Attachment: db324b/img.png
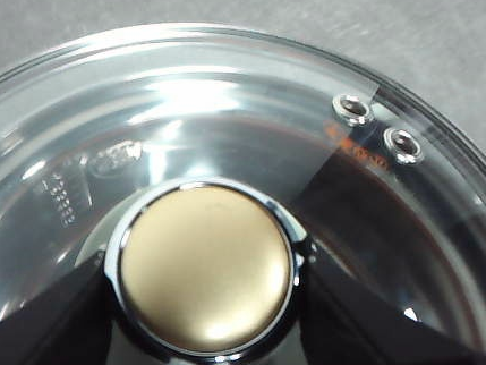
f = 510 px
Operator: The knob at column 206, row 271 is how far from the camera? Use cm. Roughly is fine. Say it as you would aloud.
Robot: Eleven centimetres.
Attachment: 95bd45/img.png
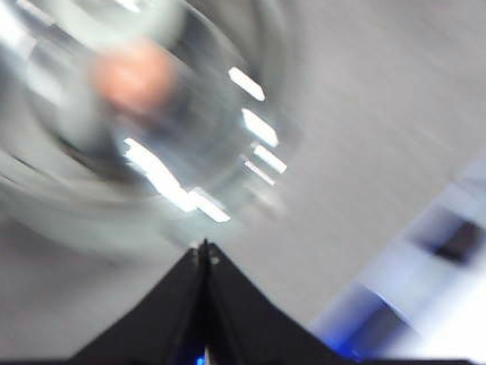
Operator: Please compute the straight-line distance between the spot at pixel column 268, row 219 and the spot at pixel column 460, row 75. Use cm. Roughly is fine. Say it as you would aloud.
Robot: Twenty-four centimetres.
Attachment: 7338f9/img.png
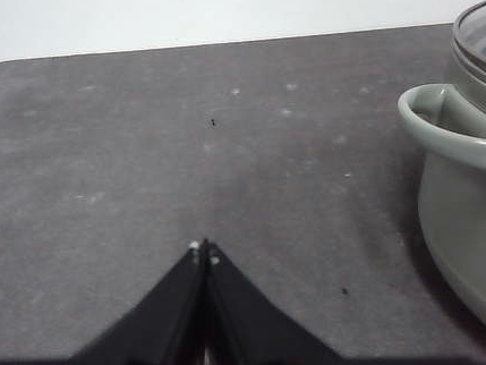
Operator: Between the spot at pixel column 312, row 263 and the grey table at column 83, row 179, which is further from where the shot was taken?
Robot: The grey table at column 83, row 179.
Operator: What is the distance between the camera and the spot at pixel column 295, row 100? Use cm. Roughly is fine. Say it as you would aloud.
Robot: Fifty-six centimetres.
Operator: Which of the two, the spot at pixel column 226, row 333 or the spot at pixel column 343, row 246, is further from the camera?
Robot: The spot at pixel column 343, row 246.
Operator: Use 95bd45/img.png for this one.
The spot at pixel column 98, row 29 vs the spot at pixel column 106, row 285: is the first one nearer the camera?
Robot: Yes.
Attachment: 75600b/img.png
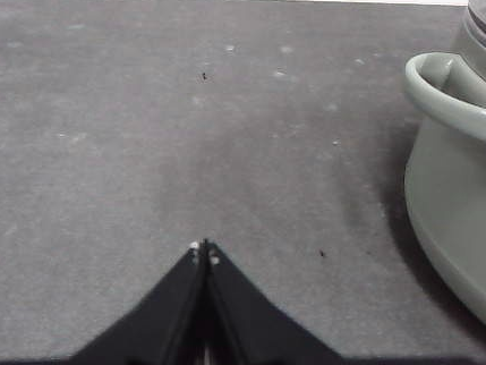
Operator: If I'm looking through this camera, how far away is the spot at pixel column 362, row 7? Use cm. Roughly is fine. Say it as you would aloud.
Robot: Seventy-two centimetres.
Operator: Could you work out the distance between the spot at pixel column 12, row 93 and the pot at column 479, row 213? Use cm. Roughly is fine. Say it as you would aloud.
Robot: Thirty-eight centimetres.
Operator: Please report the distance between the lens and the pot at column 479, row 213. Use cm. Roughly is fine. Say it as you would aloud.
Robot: Twenty-four centimetres.
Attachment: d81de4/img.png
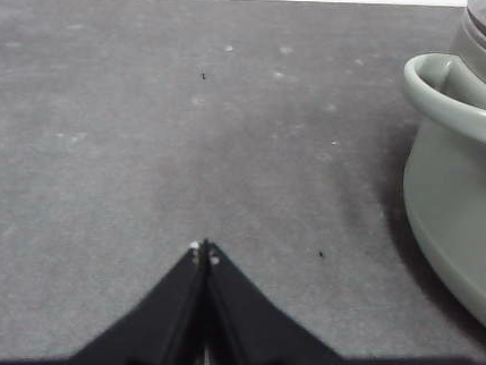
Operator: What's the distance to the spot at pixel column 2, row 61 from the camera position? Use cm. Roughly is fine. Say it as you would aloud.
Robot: Fifty centimetres.
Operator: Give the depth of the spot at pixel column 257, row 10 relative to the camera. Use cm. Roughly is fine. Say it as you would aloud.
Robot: Sixty-eight centimetres.
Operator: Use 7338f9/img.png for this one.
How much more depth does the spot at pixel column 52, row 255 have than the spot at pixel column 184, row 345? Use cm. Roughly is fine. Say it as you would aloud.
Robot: Twenty-six centimetres.
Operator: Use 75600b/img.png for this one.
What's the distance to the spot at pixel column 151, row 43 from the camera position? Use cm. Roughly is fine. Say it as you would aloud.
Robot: Fifty-seven centimetres.
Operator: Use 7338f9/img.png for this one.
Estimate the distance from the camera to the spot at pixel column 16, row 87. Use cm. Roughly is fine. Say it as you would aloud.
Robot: Sixty-four centimetres.
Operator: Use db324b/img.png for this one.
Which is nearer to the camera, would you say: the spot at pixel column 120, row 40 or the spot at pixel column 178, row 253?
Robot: The spot at pixel column 178, row 253.
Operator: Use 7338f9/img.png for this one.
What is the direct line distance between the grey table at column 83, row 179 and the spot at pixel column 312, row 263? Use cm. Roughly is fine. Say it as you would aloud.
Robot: Twenty-one centimetres.
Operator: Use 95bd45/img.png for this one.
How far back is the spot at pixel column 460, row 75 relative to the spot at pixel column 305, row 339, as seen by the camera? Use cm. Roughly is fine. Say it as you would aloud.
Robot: Forty-three centimetres.
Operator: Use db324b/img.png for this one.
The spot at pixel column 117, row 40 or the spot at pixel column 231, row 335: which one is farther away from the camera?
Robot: The spot at pixel column 117, row 40.
